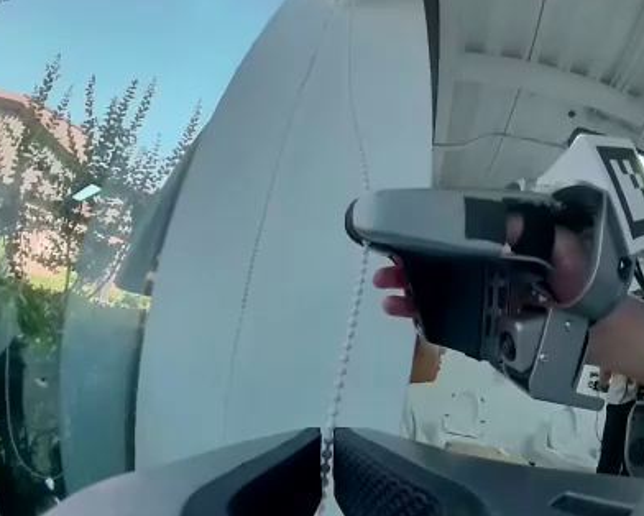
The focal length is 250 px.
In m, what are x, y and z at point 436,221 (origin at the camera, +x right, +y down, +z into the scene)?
(0.053, -0.019, 0.112)

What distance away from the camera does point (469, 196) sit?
10.7 cm

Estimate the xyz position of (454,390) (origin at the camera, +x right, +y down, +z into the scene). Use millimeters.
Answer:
(1171, 1113, 1802)

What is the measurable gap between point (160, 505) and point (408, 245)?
5.50 inches

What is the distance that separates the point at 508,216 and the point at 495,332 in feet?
0.253

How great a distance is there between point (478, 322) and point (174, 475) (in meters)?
0.173

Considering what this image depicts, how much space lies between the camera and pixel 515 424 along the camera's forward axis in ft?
5.213

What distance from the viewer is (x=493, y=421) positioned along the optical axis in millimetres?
1645

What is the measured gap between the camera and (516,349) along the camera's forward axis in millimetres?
104

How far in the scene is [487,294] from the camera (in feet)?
0.449

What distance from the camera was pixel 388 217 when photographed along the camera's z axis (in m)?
0.122

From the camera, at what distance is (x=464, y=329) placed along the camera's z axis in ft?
0.474

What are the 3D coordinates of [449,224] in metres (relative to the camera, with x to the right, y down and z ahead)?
(0.058, -0.017, 0.109)

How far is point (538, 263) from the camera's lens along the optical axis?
0.101 metres

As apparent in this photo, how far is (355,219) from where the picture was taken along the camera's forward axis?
13.0 centimetres
